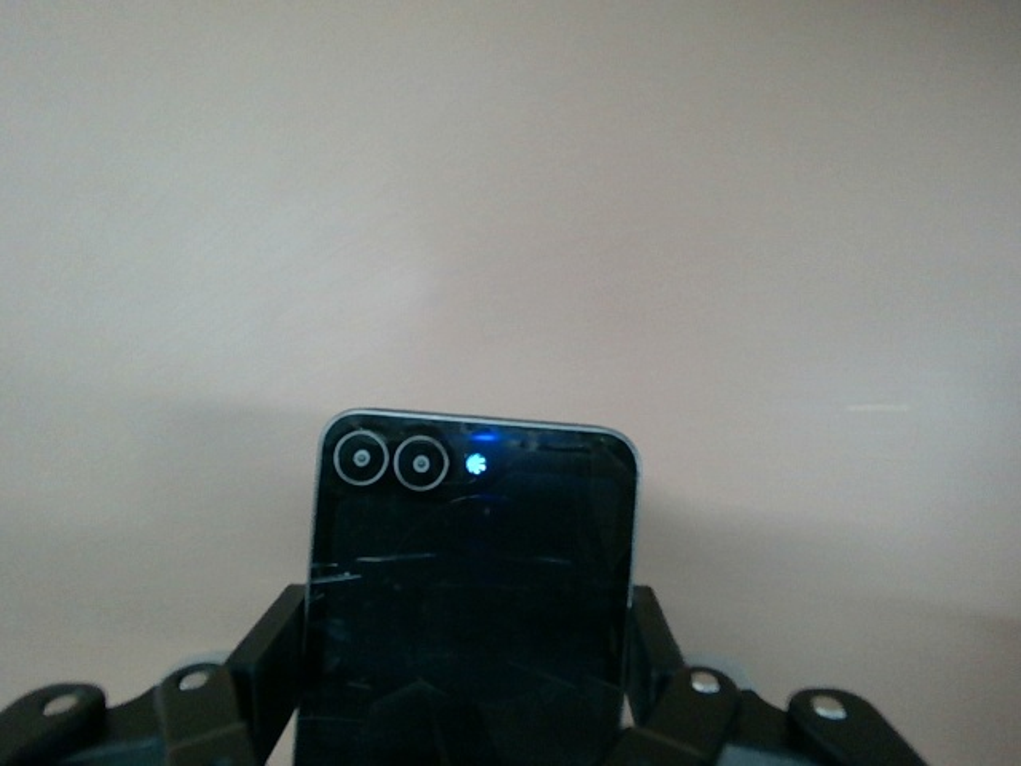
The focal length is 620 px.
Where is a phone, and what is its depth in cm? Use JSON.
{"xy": [469, 599], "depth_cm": 14.3}
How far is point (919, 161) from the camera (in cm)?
25.9
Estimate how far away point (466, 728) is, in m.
0.141
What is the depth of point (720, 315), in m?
0.248
